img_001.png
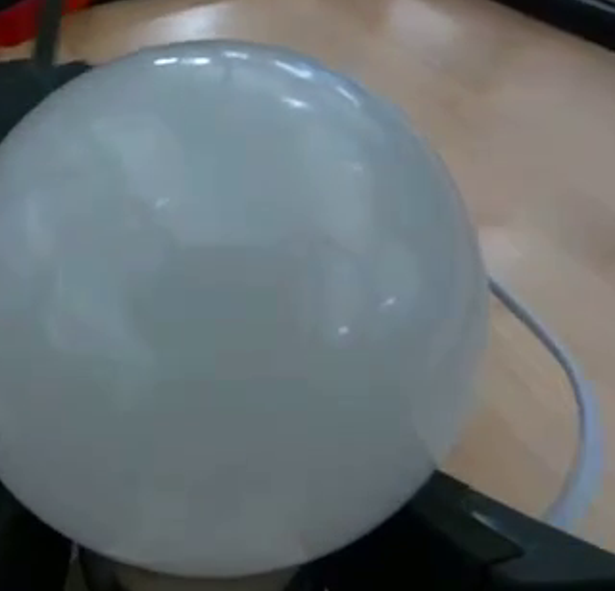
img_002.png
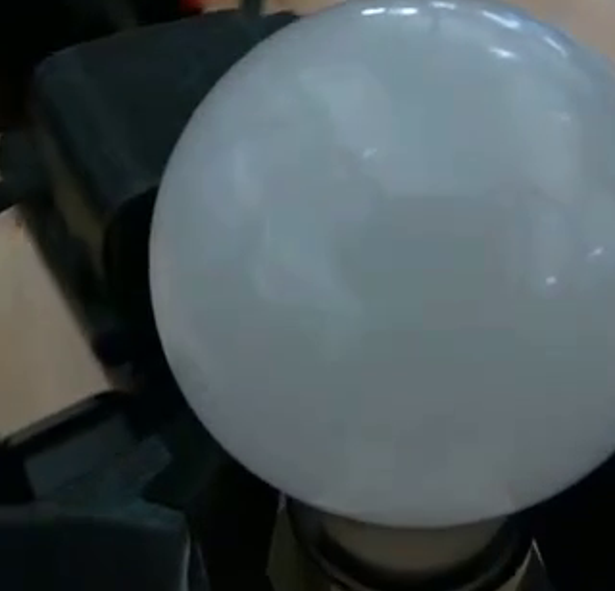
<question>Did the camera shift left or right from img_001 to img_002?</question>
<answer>Left.</answer>
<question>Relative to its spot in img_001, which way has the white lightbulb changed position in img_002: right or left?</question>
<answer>Right.</answer>
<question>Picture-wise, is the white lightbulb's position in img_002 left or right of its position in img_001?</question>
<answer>Right.</answer>
